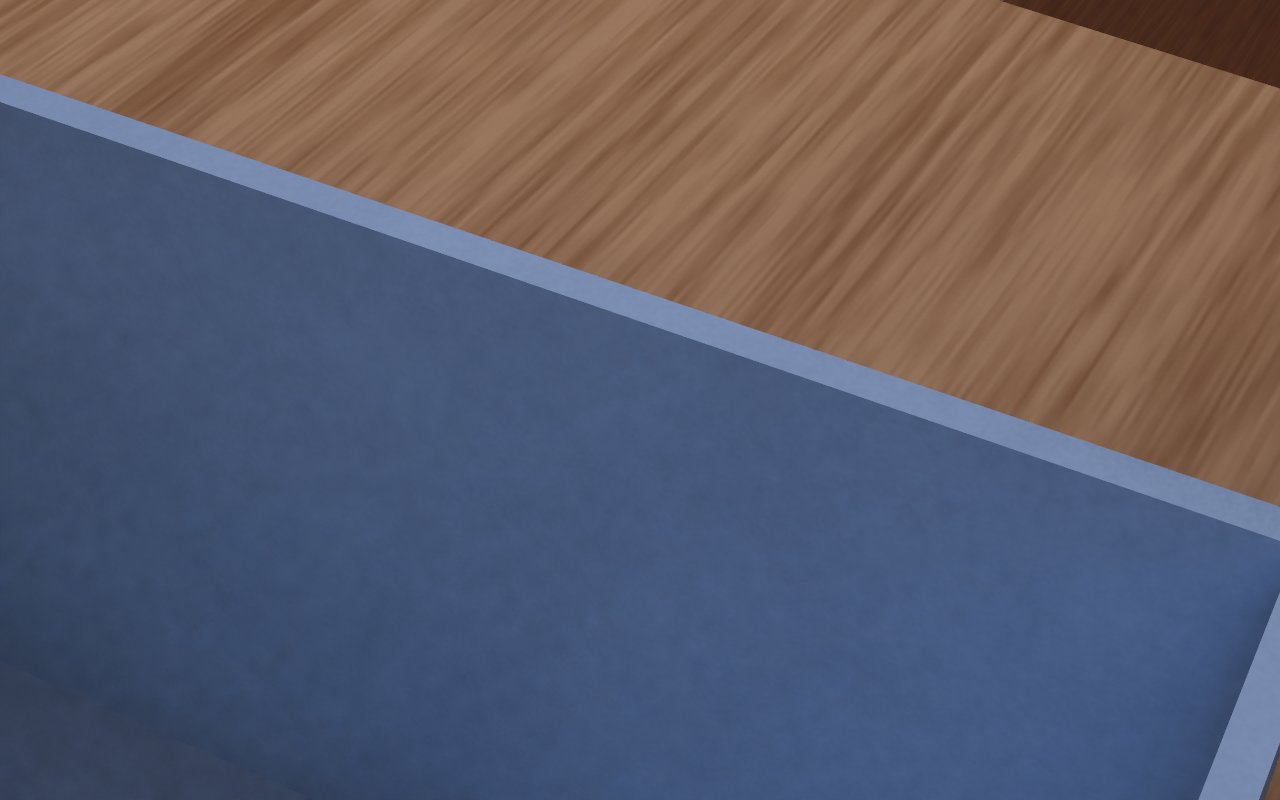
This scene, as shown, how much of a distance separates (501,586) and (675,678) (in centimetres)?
2.6

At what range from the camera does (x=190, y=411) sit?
0.296 metres

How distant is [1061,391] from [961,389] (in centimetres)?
1.9

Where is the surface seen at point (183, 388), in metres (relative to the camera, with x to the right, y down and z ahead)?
(-0.060, -0.002, 0.294)

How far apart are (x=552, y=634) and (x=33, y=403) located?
0.083 metres

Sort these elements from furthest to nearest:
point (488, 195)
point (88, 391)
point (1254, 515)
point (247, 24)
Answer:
1. point (247, 24)
2. point (488, 195)
3. point (88, 391)
4. point (1254, 515)

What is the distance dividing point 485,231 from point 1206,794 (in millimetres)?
276

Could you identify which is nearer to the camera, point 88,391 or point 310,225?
point 310,225

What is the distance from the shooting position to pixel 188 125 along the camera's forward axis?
0.478 meters

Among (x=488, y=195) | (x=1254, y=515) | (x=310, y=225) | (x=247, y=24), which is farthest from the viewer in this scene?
(x=247, y=24)

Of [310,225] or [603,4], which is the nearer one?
[310,225]

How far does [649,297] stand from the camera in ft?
0.821

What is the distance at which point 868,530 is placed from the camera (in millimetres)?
251

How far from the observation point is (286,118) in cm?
48.1

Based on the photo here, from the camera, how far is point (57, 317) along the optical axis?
29.7 centimetres

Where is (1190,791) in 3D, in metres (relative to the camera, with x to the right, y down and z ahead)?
(0.062, 0.044, 0.252)

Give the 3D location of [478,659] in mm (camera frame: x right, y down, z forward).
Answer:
(-22, 35, 300)

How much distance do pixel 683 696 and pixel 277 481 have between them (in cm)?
6.1

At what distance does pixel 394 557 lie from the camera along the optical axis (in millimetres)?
295

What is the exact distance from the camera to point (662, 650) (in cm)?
28.1

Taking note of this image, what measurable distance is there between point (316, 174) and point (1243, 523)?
0.279 meters

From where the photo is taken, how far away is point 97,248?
11.18 inches
